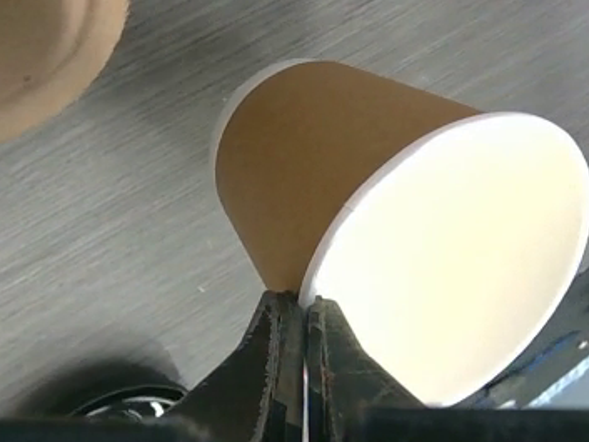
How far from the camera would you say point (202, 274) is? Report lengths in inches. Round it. 11 inches.
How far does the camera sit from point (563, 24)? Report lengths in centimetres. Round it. 33 centimetres.
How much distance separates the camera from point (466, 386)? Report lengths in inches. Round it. 7 inches.
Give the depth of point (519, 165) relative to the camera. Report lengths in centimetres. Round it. 16 centimetres.
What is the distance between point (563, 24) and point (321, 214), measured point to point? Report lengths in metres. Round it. 0.25 metres.
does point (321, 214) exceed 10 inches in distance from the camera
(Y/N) N.
